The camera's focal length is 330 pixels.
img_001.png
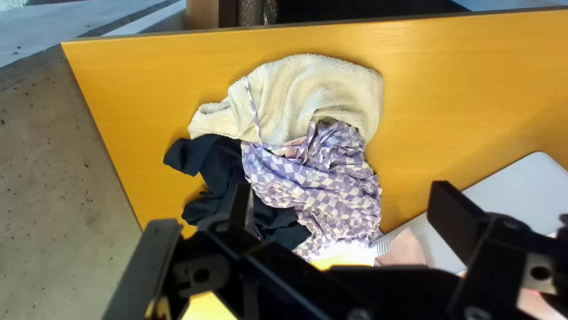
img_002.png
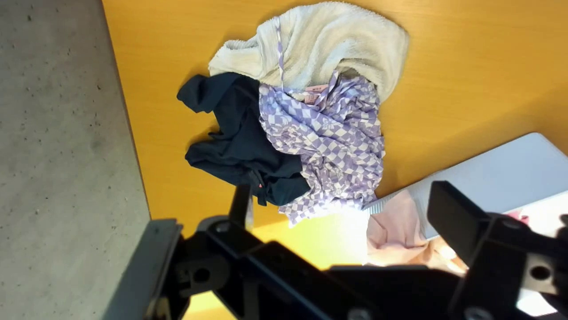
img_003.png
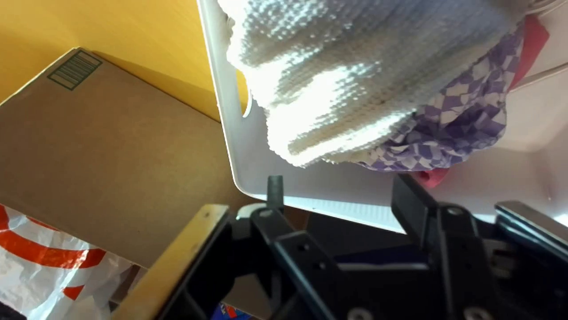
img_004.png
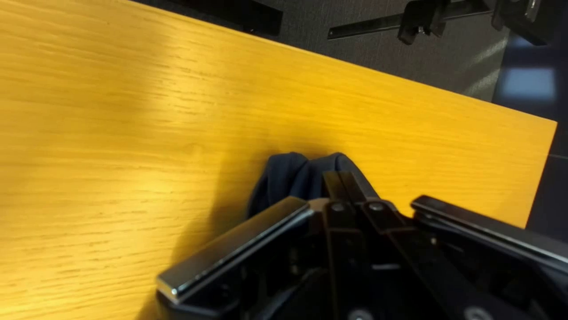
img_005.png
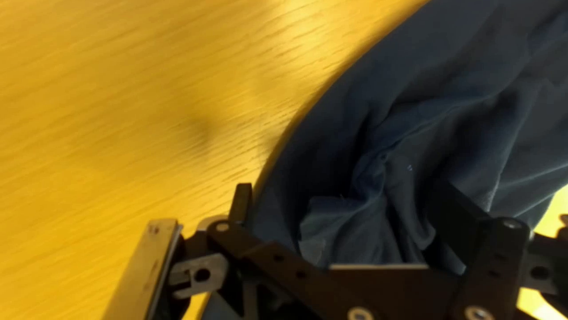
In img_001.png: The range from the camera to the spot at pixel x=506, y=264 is 8.7 centimeters.
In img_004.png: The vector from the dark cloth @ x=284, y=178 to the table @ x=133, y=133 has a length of 9.0 centimeters.
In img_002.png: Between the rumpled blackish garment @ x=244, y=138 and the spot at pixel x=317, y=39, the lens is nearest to the spot at pixel x=317, y=39.
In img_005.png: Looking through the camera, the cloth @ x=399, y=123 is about 19.2 centimeters away.
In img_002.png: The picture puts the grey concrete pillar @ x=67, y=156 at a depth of 54.5 centimeters.
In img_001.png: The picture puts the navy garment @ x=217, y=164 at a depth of 60.6 centimeters.
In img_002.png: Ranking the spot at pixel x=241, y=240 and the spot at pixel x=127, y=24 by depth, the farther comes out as the spot at pixel x=127, y=24.
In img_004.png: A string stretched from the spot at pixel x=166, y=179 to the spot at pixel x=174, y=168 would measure 0.8 centimeters.
